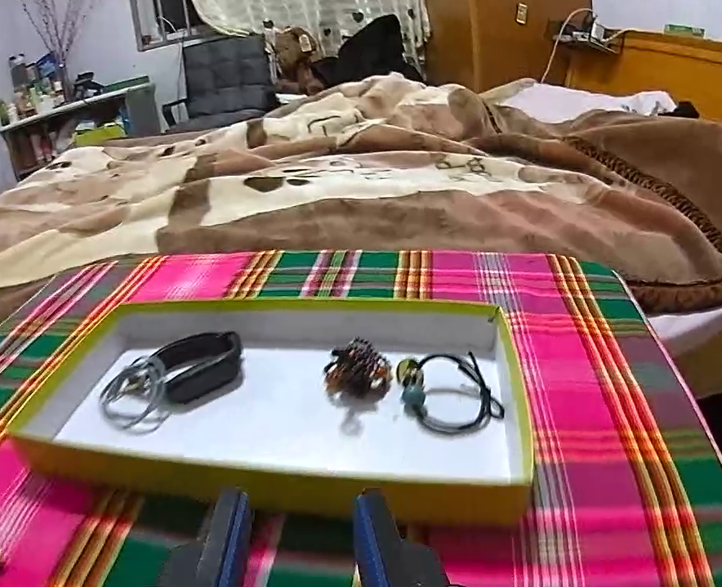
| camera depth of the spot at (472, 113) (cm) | 132.1 |
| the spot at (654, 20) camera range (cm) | 135.5 |
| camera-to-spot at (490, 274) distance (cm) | 43.8 |
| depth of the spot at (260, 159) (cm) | 108.4 |
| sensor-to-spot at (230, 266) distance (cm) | 48.0 |
